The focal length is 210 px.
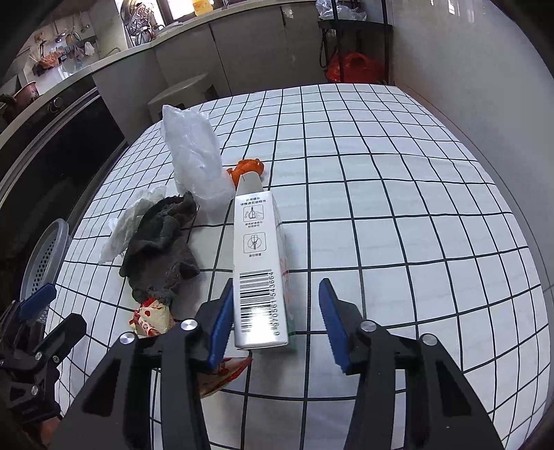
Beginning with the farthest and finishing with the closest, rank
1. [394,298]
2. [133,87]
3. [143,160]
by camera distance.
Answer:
[133,87] → [143,160] → [394,298]

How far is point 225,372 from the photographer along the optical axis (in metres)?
0.085

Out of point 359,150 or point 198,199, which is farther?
point 359,150

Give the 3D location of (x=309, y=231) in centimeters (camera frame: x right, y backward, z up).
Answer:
(2.6, -17.8, 0.4)

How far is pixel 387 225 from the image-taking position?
166mm

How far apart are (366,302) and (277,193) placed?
131 mm

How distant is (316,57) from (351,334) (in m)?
1.160

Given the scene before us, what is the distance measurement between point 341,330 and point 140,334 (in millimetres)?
143

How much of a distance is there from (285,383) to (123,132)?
3.288ft

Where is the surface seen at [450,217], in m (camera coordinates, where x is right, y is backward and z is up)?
(0.166, -0.156, 0.018)

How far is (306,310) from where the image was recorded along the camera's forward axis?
0.141 metres

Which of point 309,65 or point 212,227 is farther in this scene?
point 309,65

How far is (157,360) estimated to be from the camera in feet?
0.199

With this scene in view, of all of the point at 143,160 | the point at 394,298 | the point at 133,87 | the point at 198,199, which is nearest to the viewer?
the point at 394,298

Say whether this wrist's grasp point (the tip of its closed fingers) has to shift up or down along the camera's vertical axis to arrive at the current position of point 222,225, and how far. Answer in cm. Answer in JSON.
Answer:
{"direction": "up", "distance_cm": 4.6}

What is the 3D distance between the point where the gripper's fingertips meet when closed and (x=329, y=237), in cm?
6.8

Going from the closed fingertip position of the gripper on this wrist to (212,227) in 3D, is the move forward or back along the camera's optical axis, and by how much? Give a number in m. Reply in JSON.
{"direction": "forward", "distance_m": 0.070}

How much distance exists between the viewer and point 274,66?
2.704ft

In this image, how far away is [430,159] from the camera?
0.203m

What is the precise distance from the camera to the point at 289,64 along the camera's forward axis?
810 millimetres

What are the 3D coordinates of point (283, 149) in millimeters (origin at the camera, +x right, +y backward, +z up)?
(6, -254, 110)

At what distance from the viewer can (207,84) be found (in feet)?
2.504

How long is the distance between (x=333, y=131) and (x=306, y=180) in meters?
0.112

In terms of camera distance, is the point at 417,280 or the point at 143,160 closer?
the point at 417,280

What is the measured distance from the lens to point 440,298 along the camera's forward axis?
0.398ft

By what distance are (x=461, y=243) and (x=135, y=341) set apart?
0.772 feet

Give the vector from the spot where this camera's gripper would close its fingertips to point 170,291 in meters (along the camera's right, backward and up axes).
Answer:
(-0.077, -0.004, -0.002)
